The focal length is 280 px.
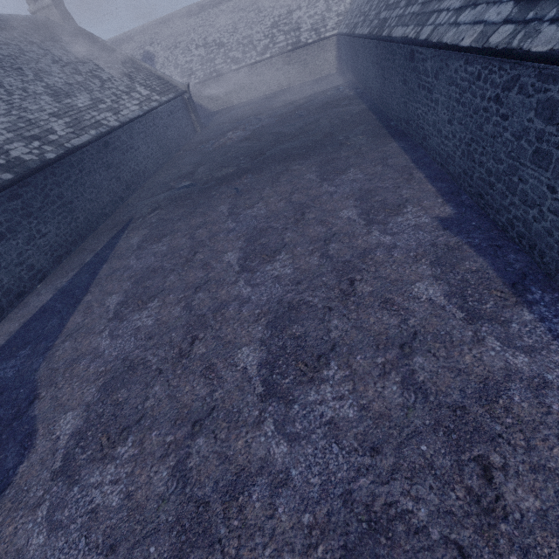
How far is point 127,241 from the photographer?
1011 cm

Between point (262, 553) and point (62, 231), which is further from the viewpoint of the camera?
point (62, 231)

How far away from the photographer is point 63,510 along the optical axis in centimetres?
379

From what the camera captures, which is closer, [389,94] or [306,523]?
[306,523]

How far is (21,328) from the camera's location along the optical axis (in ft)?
25.0

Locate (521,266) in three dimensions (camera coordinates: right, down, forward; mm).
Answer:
(4074, -214, 4715)

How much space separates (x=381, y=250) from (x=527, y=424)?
12.1 feet

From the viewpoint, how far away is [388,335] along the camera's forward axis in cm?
443

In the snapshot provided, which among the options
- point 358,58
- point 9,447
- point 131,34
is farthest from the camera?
point 131,34

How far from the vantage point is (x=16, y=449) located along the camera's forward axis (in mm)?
4738

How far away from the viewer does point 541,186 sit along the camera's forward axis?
14.0 ft

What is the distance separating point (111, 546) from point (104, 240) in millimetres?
10019

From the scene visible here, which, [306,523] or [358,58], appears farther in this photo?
[358,58]

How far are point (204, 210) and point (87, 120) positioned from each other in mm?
8490

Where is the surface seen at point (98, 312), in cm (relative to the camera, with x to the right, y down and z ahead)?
(-466, 84, 719)

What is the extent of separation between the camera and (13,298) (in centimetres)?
863

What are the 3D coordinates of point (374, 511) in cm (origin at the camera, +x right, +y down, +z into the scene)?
(100, 244, 294)

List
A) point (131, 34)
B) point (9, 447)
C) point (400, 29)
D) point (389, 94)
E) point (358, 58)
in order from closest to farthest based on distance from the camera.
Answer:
point (9, 447) → point (400, 29) → point (389, 94) → point (358, 58) → point (131, 34)

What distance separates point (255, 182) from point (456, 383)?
956cm

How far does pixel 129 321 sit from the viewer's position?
6.53 meters

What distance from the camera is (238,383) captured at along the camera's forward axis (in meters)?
4.53

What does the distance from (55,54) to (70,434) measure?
20979 mm

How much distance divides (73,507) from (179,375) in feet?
6.85
